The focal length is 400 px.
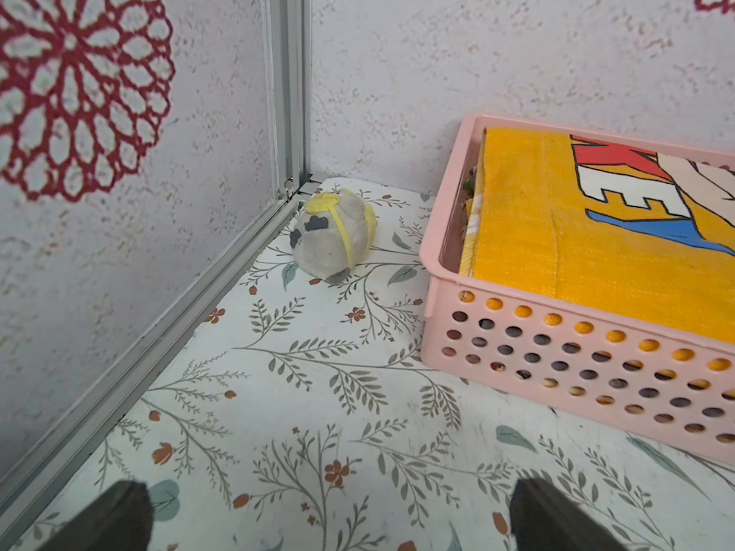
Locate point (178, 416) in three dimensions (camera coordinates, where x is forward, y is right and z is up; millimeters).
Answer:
(229, -111, -77)

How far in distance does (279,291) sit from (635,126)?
0.339m

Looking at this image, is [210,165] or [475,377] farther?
[210,165]

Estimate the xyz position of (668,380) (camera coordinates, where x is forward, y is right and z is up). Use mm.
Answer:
(204, 149, -49)

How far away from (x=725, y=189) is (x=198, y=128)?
1.346ft

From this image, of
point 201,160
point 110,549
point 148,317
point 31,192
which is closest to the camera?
point 110,549

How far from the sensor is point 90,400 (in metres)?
0.235

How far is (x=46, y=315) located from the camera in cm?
25.0

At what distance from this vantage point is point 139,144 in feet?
0.952

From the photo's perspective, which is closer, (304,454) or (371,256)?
(304,454)

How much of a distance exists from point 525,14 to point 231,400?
1.215 feet

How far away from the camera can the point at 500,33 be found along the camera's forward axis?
361mm

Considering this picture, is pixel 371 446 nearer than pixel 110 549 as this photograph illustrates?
No

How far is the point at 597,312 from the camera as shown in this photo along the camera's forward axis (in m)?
0.192

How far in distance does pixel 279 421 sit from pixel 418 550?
0.315 feet

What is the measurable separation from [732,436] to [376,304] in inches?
8.33

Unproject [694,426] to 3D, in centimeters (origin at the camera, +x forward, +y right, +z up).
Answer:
(22.0, 17.3, -7.5)

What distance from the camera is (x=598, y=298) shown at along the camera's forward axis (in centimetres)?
19.8

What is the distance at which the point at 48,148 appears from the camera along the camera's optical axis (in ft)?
0.759

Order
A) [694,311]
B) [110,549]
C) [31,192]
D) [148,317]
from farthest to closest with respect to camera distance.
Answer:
[148,317], [31,192], [694,311], [110,549]

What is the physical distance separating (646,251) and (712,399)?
7.6 centimetres

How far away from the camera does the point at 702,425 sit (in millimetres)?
216

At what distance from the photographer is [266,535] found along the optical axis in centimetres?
18.9
